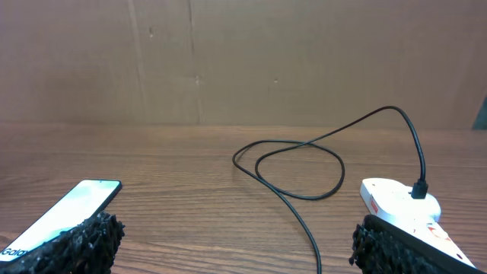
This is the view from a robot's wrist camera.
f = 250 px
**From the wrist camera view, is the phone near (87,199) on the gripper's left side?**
yes

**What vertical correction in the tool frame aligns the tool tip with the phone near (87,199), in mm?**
down 174

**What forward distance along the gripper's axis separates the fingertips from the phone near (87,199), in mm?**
230

